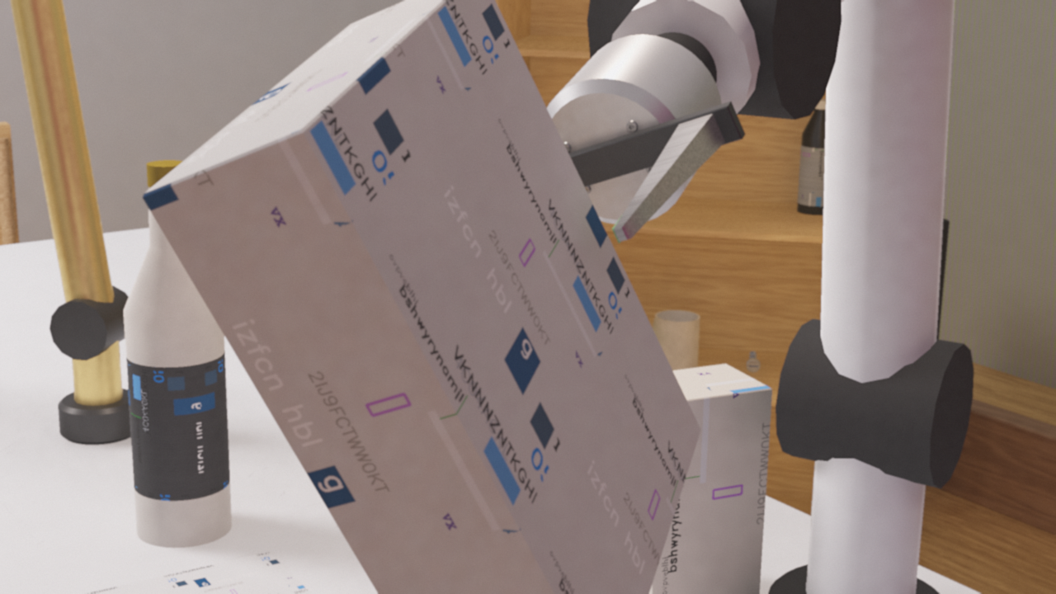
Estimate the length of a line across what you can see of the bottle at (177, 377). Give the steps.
True size ≈ 7.4 cm
Opposite edges: (128, 381), (225, 375)
Size in the image = √((225 - 128)² + (381 - 375)²) = 97 px
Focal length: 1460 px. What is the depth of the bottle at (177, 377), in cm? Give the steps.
Depth = focal length × true size / size in the image = 1460 × 7.4 / 97 = 111.4 cm
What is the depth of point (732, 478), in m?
1.037
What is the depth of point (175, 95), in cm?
420.1
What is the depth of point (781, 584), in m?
1.034
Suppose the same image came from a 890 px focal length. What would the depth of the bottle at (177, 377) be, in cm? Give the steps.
Depth = focal length × true size / size in the image = 890 × 7.4 / 97 = 67.9 cm
